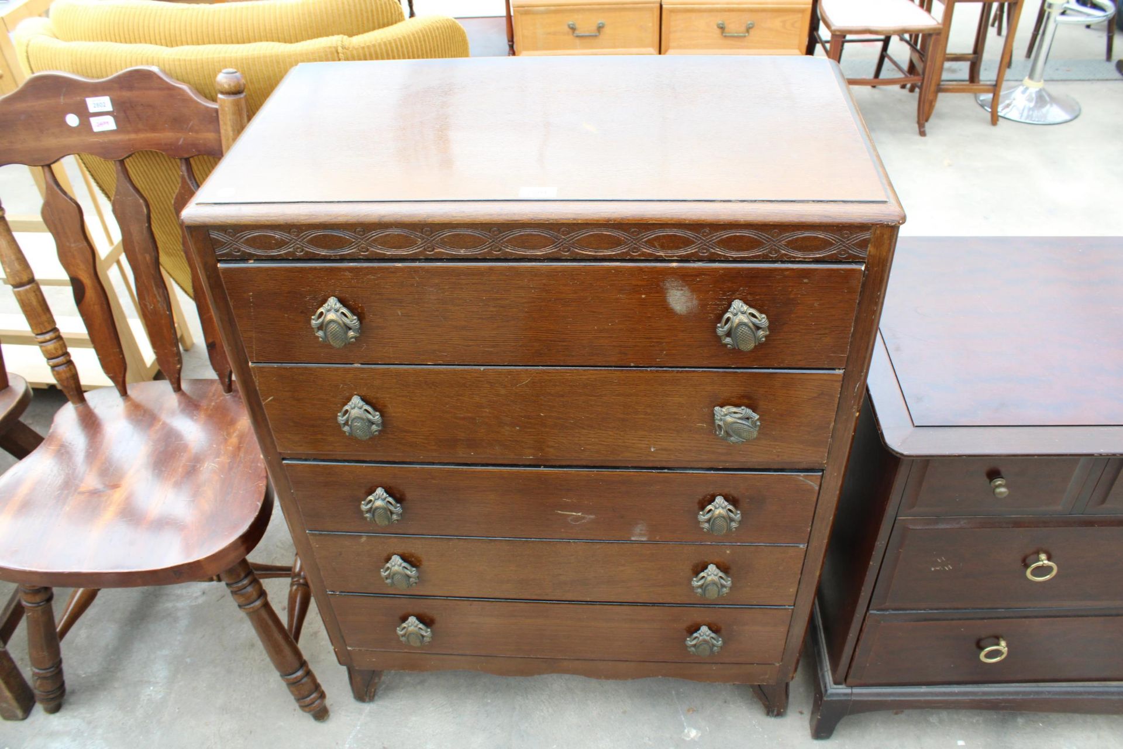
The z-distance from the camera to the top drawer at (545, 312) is 112 centimetres.
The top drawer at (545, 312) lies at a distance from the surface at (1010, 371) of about 62 centimetres.
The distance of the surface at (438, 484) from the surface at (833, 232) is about 59 centimetres.
